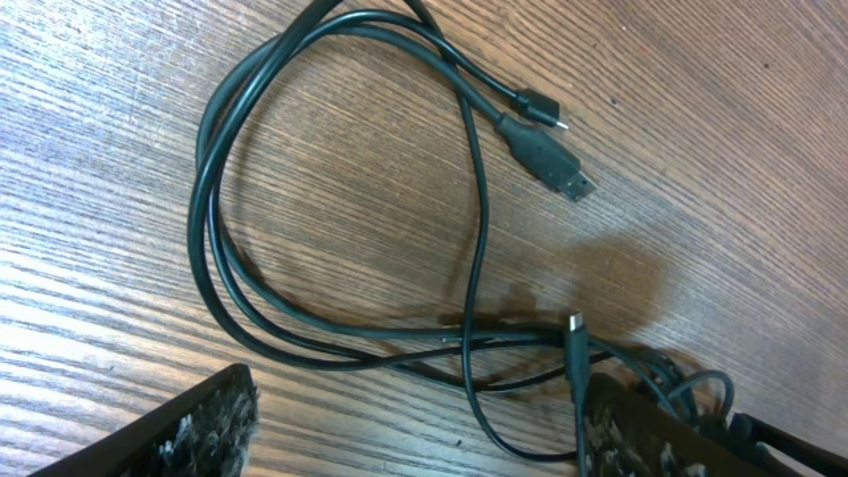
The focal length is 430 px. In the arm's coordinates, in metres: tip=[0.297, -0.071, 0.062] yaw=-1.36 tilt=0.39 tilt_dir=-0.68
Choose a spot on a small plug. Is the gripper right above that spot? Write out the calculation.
Small plug: at (539, 153)
Spot straight below the gripper: (362, 286)
Gap right in the picture ~ 0.070 m
Gap up in the picture ~ 0.051 m
Picture right, in the arm's axes = (cos(yaw), sin(yaw)) = (cos(-1.36), sin(-1.36)) = (0.209, -0.978)
Picture up, in the arm's axes = (-sin(yaw), cos(yaw)) = (0.978, 0.209)
Move = gap right * picture right + gap up * picture up = 0.070 * (0.209, -0.978) + 0.051 * (0.978, 0.209) = (0.065, -0.058) m
New position = tip + move = (0.297, -0.071) + (0.065, -0.058) = (0.362, -0.129) m
Distance to move = sqrt(0.065**2 + (-0.058)**2) = 0.087 m
Lined up (within 0.02 m)? 0.087 >= 0.02, so no
